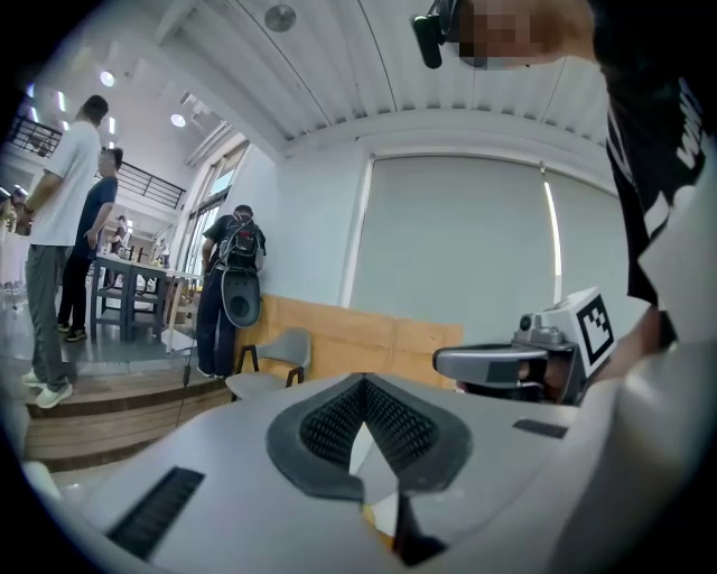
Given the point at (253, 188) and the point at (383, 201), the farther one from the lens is the point at (253, 188).
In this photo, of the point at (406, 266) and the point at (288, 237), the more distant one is the point at (288, 237).
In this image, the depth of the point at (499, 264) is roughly 1.06m.
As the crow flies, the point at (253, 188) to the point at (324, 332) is 2.18m.
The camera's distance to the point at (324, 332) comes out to 1.18m.
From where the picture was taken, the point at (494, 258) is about 1.08m away.
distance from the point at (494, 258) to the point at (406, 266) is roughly 0.70m
